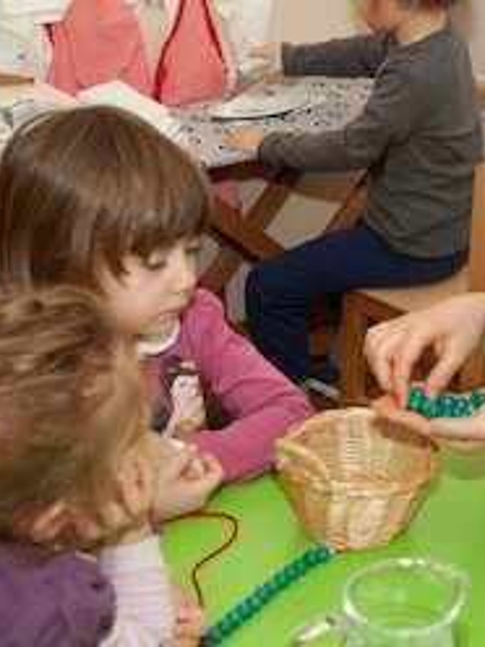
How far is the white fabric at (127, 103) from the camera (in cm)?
226.0
